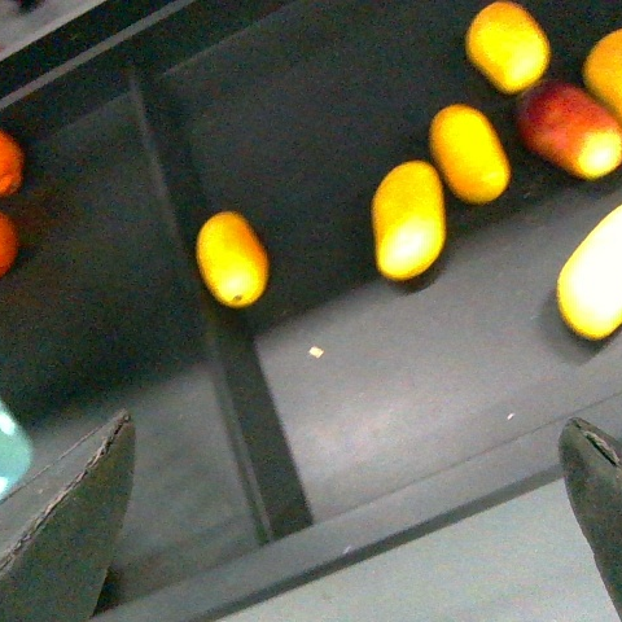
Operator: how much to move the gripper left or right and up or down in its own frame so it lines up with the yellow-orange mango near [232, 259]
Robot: left 8.1 centimeters, then down 13.8 centimeters
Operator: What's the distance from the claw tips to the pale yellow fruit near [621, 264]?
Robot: 37.3 centimeters
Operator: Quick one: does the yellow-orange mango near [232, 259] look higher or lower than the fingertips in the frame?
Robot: higher
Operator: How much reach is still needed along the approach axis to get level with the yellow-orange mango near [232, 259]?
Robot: 39.7 centimeters
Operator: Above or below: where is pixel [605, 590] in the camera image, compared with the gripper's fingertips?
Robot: below
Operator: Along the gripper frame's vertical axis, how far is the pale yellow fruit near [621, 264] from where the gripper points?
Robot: down 9.0 centimeters
